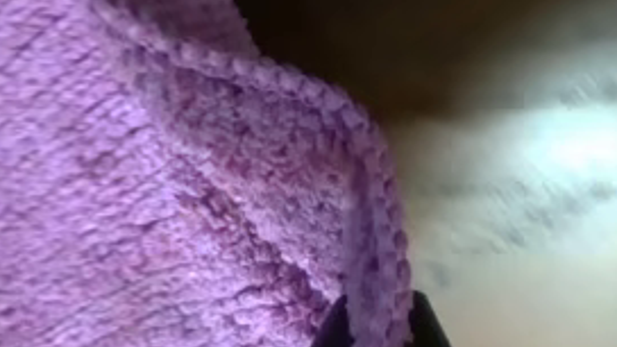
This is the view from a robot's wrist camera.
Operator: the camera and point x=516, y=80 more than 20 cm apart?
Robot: no
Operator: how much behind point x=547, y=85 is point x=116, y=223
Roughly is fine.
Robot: 4 cm
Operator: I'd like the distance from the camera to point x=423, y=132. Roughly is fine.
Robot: 11 cm
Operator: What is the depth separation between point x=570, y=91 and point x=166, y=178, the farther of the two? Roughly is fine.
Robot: 3 cm
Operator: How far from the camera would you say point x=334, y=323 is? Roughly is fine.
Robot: 8 cm
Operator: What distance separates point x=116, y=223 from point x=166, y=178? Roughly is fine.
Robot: 2 cm
